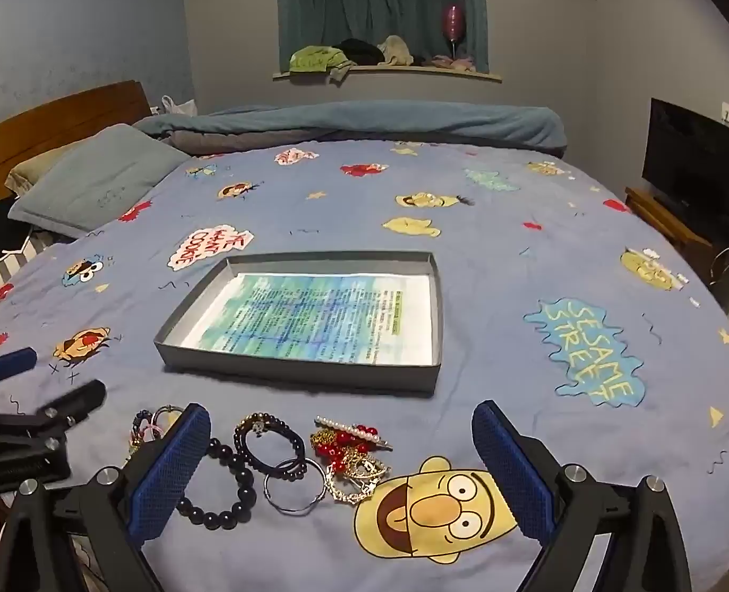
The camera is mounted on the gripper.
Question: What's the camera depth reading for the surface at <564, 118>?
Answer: Approximately 187.8 cm

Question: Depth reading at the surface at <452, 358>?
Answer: Approximately 30.7 cm

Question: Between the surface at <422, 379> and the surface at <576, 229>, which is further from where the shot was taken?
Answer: The surface at <576, 229>

